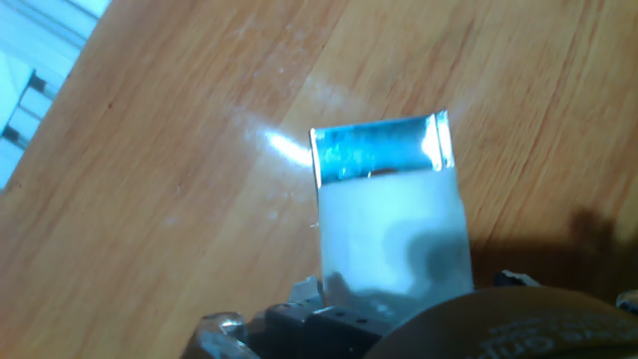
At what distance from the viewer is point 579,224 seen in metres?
0.335

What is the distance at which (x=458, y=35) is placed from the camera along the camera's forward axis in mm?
341

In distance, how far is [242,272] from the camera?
0.346 metres

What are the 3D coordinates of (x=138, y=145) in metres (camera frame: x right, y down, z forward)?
(-0.146, -0.029, 0.352)

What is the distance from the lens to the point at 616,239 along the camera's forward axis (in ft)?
1.093

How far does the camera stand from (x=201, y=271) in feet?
1.139

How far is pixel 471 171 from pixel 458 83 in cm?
6.7

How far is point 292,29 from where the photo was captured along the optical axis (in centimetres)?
34.7

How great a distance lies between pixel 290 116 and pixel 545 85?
192mm

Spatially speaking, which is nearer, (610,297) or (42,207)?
(610,297)

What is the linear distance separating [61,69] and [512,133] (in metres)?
0.352

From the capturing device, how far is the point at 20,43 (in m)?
0.359

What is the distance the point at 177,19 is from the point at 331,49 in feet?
0.400

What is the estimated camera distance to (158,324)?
0.348 m

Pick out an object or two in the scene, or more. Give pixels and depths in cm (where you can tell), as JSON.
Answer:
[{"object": "holder", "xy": [379, 150], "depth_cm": 33.7}, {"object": "toilet paper", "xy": [393, 234]}]

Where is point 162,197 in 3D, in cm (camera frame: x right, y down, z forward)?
(-12.6, 1.2, 35.0)
